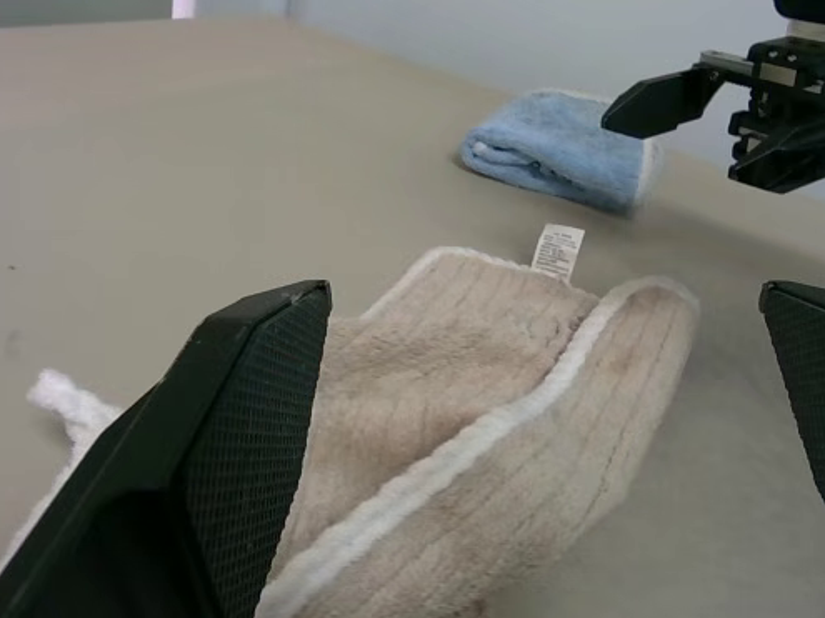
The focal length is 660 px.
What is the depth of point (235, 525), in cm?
6.8
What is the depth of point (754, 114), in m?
0.336
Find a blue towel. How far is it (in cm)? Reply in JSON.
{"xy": [547, 145], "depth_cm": 50.9}
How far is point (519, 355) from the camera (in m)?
0.302
